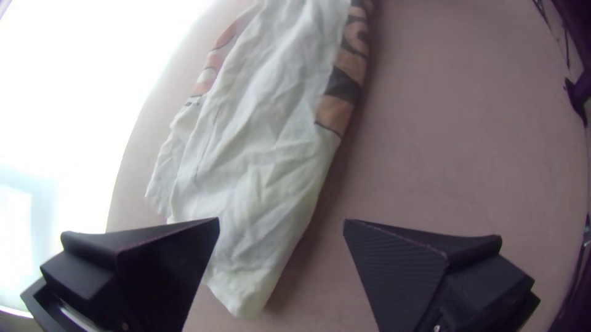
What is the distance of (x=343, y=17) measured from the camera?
14.9cm

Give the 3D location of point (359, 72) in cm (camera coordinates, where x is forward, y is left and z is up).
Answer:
(15.2, -6.4, 8.0)

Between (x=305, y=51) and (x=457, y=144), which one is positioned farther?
(x=305, y=51)

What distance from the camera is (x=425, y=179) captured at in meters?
0.126

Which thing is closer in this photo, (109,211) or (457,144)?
(457,144)

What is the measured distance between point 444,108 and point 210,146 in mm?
199

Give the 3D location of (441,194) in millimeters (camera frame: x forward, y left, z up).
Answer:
(118, -113, -17)

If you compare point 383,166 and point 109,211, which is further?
point 109,211

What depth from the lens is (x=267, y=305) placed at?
0.158 metres

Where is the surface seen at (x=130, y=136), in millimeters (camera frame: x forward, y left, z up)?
(381, 332, 74)

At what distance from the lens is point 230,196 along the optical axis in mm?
159

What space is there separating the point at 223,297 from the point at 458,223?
0.188m

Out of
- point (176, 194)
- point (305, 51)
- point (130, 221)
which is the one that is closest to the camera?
point (305, 51)

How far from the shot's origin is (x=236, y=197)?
0.513ft

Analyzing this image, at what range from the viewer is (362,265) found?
8.8 centimetres

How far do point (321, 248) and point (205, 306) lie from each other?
149 millimetres

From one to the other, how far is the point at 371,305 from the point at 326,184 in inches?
3.94

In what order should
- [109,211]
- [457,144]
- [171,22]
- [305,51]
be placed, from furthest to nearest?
1. [171,22]
2. [109,211]
3. [305,51]
4. [457,144]

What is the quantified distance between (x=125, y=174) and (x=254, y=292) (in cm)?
37.3

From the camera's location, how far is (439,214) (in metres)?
0.116

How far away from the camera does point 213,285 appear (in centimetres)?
15.5

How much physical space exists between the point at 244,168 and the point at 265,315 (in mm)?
131

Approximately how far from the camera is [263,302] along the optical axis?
14.3 cm
